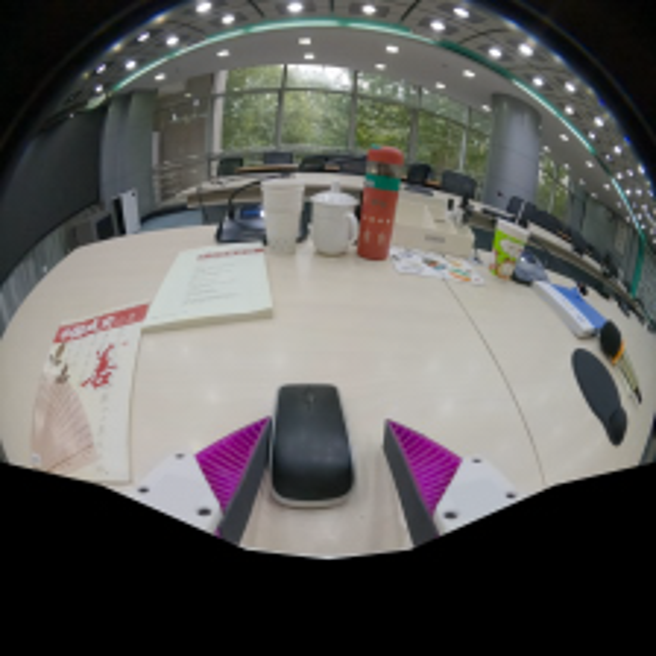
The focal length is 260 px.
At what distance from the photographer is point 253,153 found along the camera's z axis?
13.344ft

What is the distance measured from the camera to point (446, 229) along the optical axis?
1.823ft

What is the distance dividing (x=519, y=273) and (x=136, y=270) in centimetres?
88.4

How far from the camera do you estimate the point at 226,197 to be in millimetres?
1445

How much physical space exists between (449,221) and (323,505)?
2.155ft

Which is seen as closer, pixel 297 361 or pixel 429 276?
pixel 297 361

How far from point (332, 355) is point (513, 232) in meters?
0.472

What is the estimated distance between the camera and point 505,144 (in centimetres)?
244.9

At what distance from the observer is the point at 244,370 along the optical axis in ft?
0.807

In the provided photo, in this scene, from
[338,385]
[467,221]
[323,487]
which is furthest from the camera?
[467,221]

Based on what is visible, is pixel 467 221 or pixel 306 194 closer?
pixel 467 221

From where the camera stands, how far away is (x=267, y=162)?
3.539 m

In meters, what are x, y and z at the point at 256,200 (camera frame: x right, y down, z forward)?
(-0.469, -0.822, 1.478)

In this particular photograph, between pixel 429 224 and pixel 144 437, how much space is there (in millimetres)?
668

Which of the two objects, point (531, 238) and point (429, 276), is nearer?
point (429, 276)

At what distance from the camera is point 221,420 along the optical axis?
0.198m

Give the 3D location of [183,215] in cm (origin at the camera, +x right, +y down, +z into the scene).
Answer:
(-262.3, -201.8, 375.4)

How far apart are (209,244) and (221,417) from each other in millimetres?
448

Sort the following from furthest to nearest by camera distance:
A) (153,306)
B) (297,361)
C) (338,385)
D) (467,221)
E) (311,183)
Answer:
(311,183) > (467,221) > (153,306) > (297,361) > (338,385)

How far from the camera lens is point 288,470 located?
0.137 m

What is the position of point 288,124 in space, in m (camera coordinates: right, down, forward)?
(-0.779, -3.946, 3.763)

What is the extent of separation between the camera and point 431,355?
283 mm

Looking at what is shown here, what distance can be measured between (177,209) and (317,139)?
3.183m
